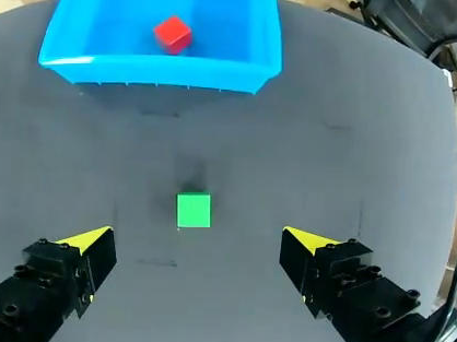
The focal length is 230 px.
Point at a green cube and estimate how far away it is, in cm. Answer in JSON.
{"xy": [192, 210], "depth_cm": 20.0}
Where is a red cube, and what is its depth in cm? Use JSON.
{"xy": [174, 33], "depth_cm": 21.2}
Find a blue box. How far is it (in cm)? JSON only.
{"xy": [161, 72], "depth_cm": 20.1}
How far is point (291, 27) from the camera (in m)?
0.256
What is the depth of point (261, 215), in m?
0.232
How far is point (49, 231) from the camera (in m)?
0.214
